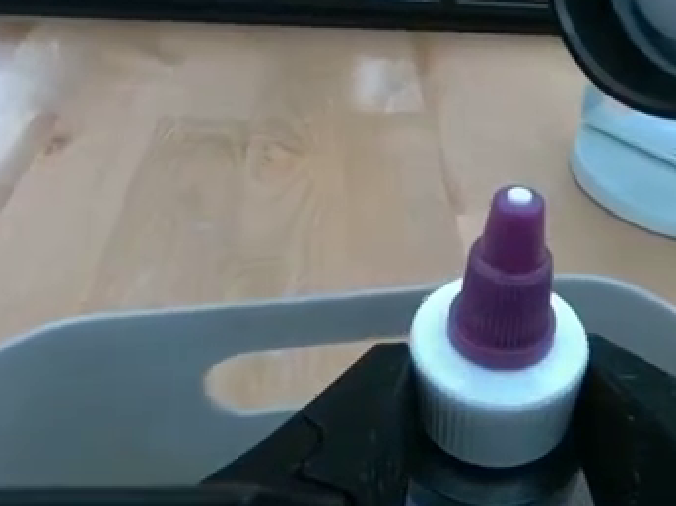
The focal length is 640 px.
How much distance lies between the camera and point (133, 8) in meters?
0.432

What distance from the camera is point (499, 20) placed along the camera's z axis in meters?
0.433

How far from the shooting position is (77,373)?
13.2 cm

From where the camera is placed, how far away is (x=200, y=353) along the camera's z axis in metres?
0.136

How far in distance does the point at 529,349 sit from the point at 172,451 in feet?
0.301

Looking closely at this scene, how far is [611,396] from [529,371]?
0.013 m

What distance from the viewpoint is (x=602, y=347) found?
0.092 meters

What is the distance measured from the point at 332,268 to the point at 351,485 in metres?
0.194

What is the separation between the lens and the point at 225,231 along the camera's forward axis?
271 millimetres

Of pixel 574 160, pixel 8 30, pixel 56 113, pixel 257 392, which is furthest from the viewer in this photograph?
pixel 8 30

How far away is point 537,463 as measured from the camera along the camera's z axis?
0.304 ft

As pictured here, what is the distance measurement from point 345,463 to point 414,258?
7.77 inches

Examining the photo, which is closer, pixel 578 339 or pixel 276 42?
pixel 578 339

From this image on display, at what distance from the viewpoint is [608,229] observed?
0.894 feet

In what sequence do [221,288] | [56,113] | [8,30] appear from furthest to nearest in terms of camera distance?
1. [8,30]
2. [56,113]
3. [221,288]

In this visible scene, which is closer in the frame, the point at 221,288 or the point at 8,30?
the point at 221,288

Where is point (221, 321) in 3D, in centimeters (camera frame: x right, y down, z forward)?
(-2.3, 1.4, 13.3)

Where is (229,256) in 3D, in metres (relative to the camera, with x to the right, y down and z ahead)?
(-0.041, 0.002, 0.260)

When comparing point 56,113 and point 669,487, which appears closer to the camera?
point 669,487

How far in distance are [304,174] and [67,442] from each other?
0.611ft

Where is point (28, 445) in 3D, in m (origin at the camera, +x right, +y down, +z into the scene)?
(-0.059, 0.037, 0.133)

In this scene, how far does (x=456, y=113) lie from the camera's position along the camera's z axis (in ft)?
1.151

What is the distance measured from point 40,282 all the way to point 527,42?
336 mm
